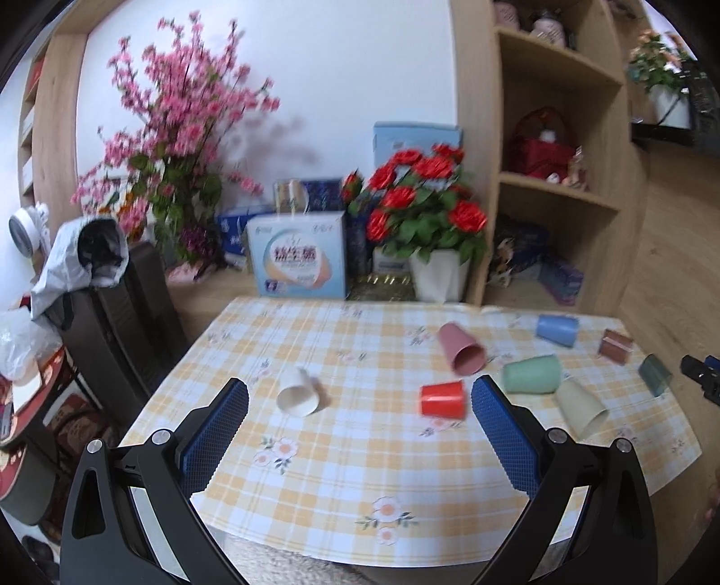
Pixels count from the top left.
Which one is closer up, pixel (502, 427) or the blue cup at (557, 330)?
Pixel (502, 427)
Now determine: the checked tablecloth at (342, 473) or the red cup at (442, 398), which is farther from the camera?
The red cup
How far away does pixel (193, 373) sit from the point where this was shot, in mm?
About 488 millimeters
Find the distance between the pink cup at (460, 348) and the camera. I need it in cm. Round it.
About 46 centimeters
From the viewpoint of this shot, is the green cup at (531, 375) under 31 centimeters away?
Nope
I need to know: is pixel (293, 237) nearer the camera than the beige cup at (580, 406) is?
Nope
